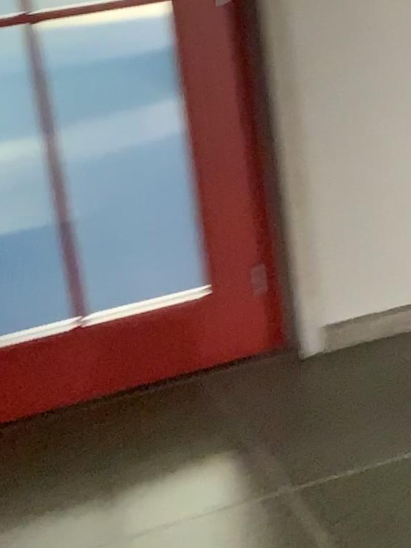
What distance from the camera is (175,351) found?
3347 millimetres

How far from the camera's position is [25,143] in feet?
10.0

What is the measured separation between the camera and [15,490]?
9.57 ft

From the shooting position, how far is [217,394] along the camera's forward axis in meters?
3.24

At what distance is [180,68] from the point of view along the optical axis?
311 centimetres

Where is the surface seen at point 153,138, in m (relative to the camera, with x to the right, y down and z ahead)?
(-0.14, -0.38, 3.16)

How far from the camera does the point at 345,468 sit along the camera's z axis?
2.78 metres

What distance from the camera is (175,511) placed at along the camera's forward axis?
2721 mm

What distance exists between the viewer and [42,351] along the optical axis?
3233 millimetres

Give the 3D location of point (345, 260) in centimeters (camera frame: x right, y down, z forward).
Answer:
(42, -4, 337)

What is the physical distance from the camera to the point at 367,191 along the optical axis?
10.9 ft
